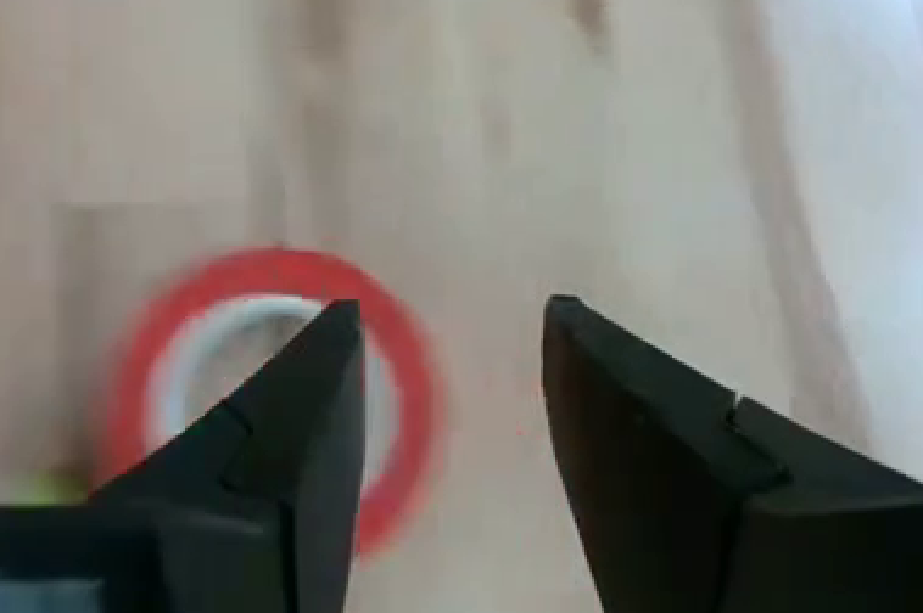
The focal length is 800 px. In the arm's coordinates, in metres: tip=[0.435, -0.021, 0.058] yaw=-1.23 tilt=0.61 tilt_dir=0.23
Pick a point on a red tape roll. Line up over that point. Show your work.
Red tape roll: at (261, 271)
Spot straight below the gripper: (421, 368)
Gap right in the image ~ -0.035 m
Gap up in the image ~ 0.020 m
Image right, in the arm's axes = (cos(yaw), sin(yaw)) = (cos(-1.23), sin(-1.23)) = (0.334, -0.942)
Image up, in the arm's axes = (-sin(yaw), cos(yaw)) = (0.942, 0.334)
Move = gap right * image right + gap up * image up = -0.035 * (0.334, -0.942) + 0.020 * (0.942, 0.334) = (0.007, 0.040) m
Target = tip + move = (0.435, -0.021) + (0.007, 0.040) = (0.442, 0.019) m
Distance to move = sqrt(0.007**2 + 0.040**2) = 0.041 m
Lined up before moving (within 0.02 m)? 0.041 >= 0.02, so no
